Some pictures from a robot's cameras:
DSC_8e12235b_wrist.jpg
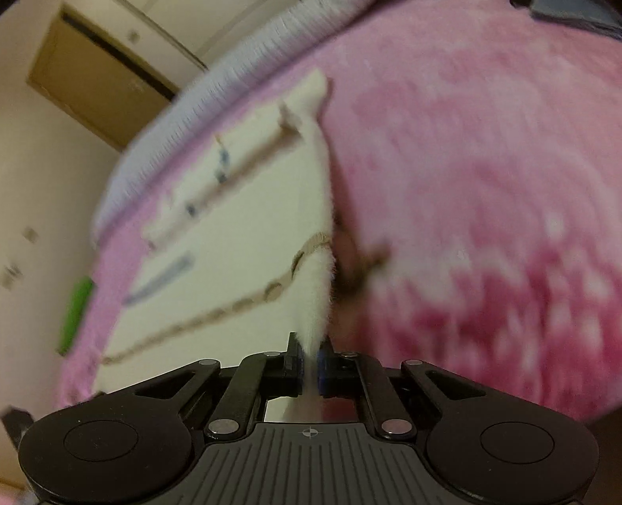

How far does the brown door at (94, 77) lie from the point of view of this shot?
145.6 centimetres or so.

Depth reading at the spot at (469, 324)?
Looks like 14.4 centimetres.

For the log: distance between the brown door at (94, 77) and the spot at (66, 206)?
It comes to 99.2 centimetres.

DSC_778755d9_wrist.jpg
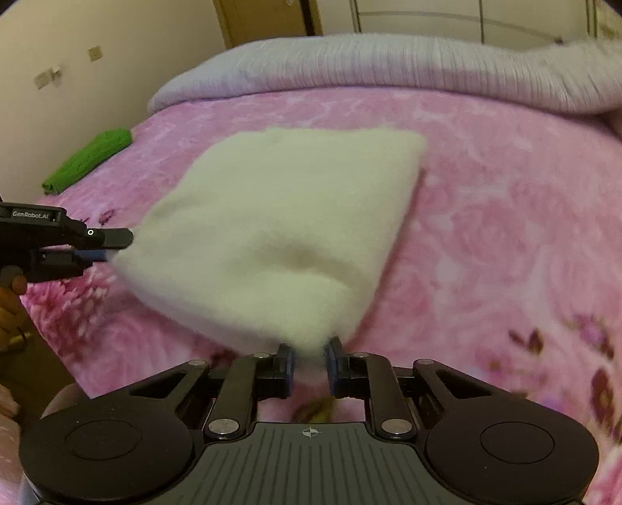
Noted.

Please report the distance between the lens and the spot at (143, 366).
17.5 centimetres, roughly.

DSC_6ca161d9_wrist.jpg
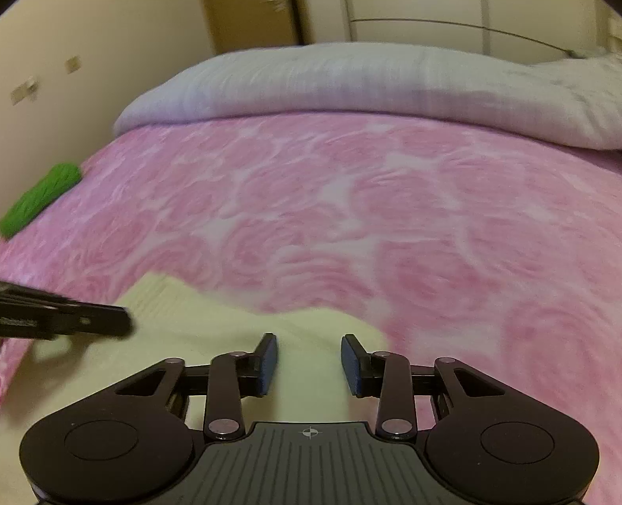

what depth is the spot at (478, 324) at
I'd say 18.3 centimetres.

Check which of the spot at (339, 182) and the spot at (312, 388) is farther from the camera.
the spot at (339, 182)

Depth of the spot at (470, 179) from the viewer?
Maybe 33.0 centimetres.

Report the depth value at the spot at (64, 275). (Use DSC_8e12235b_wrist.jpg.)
About 142.3 centimetres from the camera.

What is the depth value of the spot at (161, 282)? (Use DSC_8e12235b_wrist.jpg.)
Around 41.4 centimetres.

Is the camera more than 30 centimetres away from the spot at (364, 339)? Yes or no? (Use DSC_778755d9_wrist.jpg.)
No.

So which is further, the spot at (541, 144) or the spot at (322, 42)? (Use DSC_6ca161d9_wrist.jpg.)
The spot at (322, 42) is further away.

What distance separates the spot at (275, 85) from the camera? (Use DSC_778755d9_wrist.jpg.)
The spot at (275, 85) sits about 68.4 centimetres away.

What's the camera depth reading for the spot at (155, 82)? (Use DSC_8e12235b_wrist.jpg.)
Estimated at 168.3 centimetres.

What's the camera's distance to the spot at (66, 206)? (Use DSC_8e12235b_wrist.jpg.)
The depth is 153.7 centimetres.

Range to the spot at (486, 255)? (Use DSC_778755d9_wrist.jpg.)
About 18.0 centimetres.

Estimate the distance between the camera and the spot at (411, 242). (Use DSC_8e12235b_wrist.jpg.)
Looks like 19.3 centimetres.

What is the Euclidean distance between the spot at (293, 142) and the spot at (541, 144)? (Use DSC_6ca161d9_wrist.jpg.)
About 45.4 centimetres.

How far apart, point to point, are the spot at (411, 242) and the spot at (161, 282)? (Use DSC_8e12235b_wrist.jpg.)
Looks like 37.7 centimetres.

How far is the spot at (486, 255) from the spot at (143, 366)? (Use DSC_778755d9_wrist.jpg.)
Roughly 25.5 centimetres.

